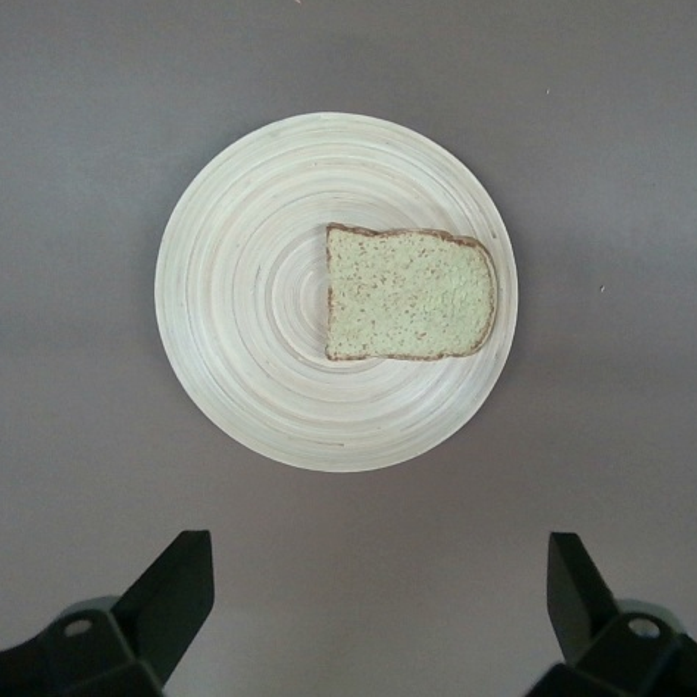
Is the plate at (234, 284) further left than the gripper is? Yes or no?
yes

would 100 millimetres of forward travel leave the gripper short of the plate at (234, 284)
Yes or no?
yes

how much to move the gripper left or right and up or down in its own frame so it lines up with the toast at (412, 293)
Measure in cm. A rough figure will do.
right 1 centimetre and up 8 centimetres

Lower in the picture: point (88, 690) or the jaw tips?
point (88, 690)

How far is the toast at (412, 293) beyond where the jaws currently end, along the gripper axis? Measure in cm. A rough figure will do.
33 centimetres

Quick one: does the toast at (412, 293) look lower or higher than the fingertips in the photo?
higher

